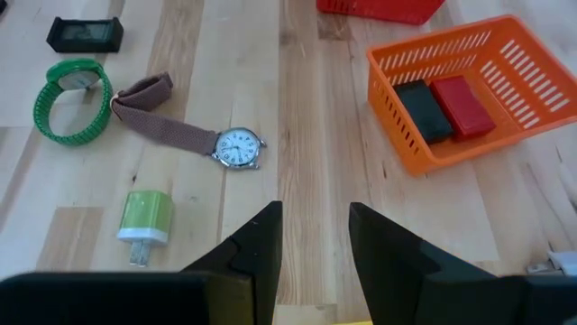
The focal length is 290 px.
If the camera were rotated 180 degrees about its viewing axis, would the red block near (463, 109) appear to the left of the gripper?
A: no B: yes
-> B: yes
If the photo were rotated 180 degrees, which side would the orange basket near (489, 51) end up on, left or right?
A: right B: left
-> B: left
